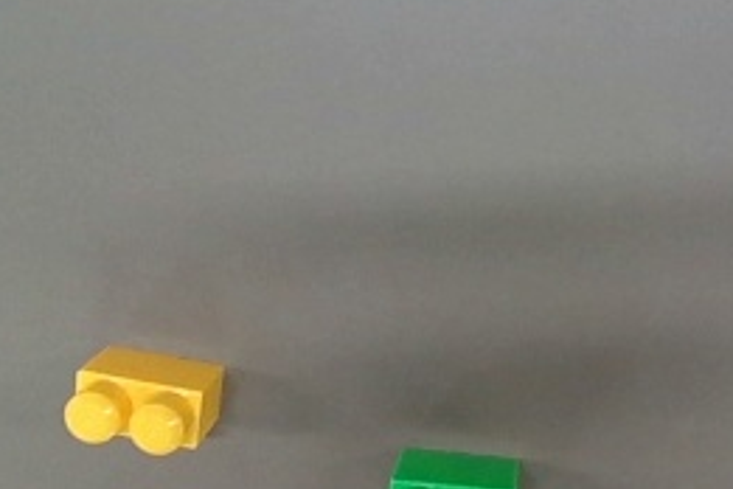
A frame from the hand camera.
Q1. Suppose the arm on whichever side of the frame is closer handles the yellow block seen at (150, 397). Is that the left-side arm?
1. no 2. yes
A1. 2

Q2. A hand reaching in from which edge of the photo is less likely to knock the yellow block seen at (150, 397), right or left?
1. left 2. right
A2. 2

